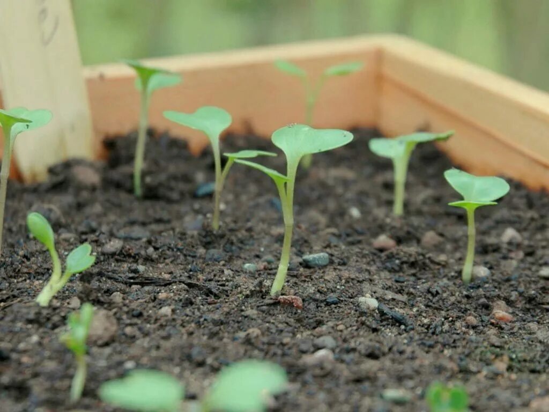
### Along the viewing direction, how far away is the pale green stem at pixel (141, 144)?
From where the picture was taken, the pale green stem at pixel (141, 144) is about 10.9 inches away.

### Along the viewing direction, how far away is the wooden plank at pixel (243, 89)?
From where the picture was taken, the wooden plank at pixel (243, 89) is about 12.7 inches away.

### Along the viewing direction, how far away is the heart-shaped leaf at pixel (308, 140)?
From where the picture was taken, the heart-shaped leaf at pixel (308, 140) is about 8.4 inches away.

### Okay, and how long is the pale green stem at pixel (141, 144)?
The physical length of the pale green stem at pixel (141, 144) comes to roughly 1.2 inches.

### How long is the heart-shaped leaf at pixel (308, 140) in reality?
The true length of the heart-shaped leaf at pixel (308, 140), not its pixel size, is 0.7 inches.

